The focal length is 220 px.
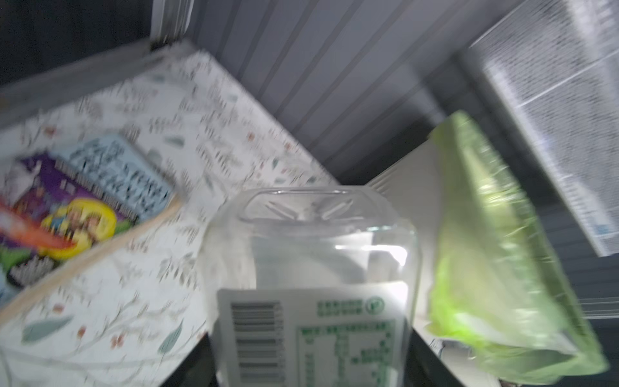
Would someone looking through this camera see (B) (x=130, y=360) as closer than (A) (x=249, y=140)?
Yes

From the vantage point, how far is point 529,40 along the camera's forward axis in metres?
0.230

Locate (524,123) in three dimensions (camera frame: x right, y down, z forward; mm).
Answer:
(269, -83, 272)

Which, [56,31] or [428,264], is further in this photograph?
[56,31]

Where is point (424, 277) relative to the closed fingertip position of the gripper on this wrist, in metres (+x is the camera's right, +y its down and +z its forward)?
(0.120, 0.030, 0.131)

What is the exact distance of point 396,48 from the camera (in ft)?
1.230

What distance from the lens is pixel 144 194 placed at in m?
0.275

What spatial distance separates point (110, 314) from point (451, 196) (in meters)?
0.378

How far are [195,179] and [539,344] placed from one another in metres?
0.432

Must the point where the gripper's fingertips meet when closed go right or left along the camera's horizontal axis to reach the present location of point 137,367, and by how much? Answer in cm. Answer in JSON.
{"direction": "left", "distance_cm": 18.7}

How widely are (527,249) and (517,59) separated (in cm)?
26.2

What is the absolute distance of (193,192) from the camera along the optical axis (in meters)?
0.343

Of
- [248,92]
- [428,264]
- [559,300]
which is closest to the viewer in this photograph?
[428,264]

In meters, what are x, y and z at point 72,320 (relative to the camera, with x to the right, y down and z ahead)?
(-0.242, 0.121, 0.221)

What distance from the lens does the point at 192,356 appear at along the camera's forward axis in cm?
6.6

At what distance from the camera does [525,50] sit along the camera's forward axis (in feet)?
0.770

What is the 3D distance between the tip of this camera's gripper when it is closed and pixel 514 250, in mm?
176

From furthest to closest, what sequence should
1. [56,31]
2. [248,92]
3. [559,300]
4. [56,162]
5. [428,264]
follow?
1. [248,92]
2. [56,31]
3. [559,300]
4. [56,162]
5. [428,264]

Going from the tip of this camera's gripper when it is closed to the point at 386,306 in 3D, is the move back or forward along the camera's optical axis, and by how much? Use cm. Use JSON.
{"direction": "back", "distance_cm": 3.8}

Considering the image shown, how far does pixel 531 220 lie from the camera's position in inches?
13.84

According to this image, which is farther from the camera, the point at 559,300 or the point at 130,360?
the point at 559,300

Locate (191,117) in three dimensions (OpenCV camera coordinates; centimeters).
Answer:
(-21.4, -12.8, 39.1)

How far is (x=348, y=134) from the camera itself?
512 millimetres

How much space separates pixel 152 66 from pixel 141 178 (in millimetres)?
231

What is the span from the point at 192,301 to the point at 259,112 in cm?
37.6

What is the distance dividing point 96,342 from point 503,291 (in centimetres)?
38.6

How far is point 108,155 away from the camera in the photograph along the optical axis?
27.4 cm
